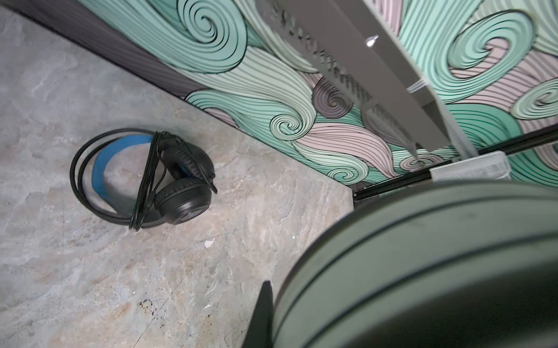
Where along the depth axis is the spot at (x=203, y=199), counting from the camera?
It's about 36.7 cm away.
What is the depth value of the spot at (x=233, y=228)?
Close to 47.5 cm.
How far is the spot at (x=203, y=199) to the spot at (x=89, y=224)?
About 18.7 cm, straight-line.
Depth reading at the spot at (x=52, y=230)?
Looks like 30.3 cm.
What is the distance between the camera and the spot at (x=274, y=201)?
57.4 cm from the camera.
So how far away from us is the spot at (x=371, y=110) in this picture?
Looks like 31.3 cm.
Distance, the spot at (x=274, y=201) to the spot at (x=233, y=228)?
That's roughly 14.9 cm.
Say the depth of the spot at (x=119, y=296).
Roughly 32.3 cm.
